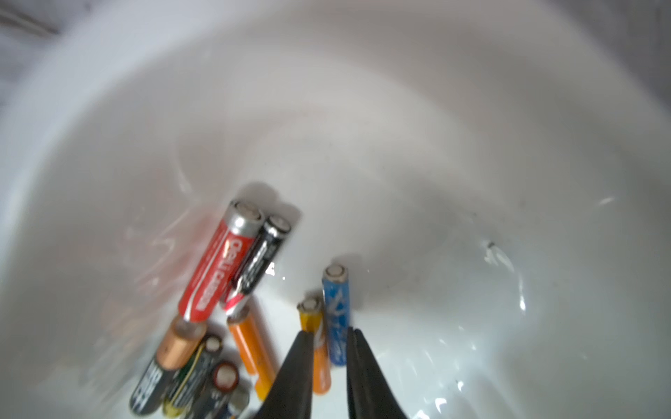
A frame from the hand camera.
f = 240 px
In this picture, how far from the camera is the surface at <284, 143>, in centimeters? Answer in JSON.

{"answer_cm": 8.5}

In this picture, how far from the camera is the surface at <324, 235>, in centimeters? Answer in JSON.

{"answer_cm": 9.7}

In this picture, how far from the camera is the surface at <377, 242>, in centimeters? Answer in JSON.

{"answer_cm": 9.8}

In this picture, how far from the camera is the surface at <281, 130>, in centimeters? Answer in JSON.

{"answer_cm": 8.4}

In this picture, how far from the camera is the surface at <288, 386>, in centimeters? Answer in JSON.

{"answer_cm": 6.5}

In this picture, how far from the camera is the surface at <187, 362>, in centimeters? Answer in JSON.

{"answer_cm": 10.5}

